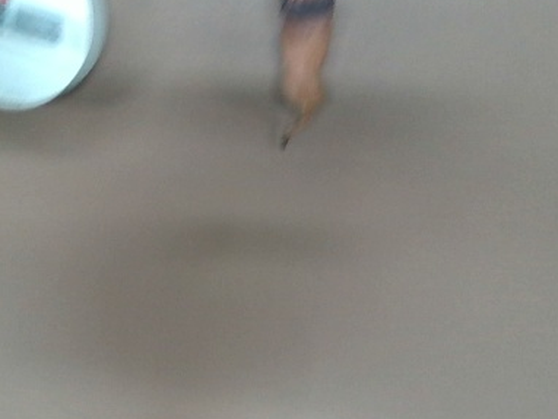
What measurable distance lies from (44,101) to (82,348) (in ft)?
0.777

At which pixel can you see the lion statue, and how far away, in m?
[306, 28], 0.352 m

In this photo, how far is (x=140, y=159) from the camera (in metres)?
0.437

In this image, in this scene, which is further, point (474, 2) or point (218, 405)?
point (218, 405)

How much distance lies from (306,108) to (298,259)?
0.426ft

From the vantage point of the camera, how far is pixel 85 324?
493 mm

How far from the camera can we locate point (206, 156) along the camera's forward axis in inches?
17.15

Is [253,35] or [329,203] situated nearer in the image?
[253,35]

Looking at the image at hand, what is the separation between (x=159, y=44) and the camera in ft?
1.331

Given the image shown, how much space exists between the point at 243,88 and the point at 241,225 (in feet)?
0.356

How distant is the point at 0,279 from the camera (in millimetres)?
476

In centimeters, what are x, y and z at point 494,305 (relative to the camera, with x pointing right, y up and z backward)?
(17.8, -8.1, -48.3)

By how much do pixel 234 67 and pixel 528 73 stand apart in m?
0.204

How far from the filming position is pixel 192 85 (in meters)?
0.416

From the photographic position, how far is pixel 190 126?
427 millimetres

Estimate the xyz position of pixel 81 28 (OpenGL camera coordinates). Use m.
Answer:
(-0.132, 0.121, -0.374)

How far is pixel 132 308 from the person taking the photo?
1.595ft

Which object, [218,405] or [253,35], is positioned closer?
[253,35]
